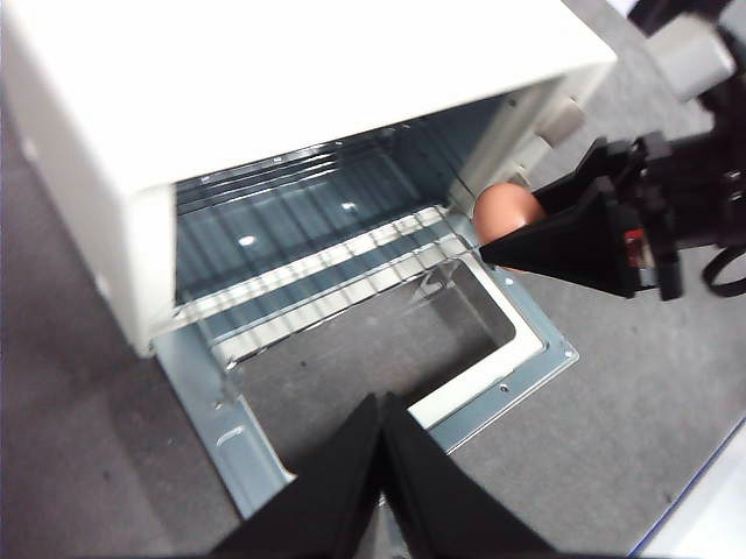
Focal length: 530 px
Along the direction of approach, how far does the egg at pixel <506, 206> lie ahead of the tips, in inches? Tell me briefly.
Answer:
Still 8.9 in.
how far is the egg at pixel <506, 206> off the gripper centerline, left or right, in inches? Tell me briefly.
Answer:
Maybe 3.1 in to the right.
